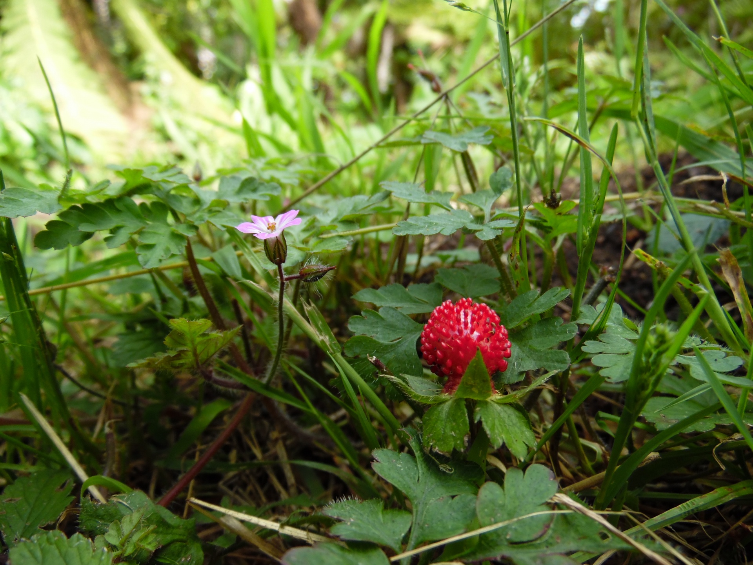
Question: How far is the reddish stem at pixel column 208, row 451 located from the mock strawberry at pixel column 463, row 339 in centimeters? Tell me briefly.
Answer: I'd say 5.3cm.

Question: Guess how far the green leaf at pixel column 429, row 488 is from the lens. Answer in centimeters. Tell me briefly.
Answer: Looks like 7.6cm.

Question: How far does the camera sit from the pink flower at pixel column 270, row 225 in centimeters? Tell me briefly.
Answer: It's about 8.4cm away.

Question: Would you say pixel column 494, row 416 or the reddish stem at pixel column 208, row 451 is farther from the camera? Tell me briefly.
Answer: That would be the reddish stem at pixel column 208, row 451.

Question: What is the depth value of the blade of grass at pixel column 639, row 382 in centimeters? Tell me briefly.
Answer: About 7.0cm from the camera.

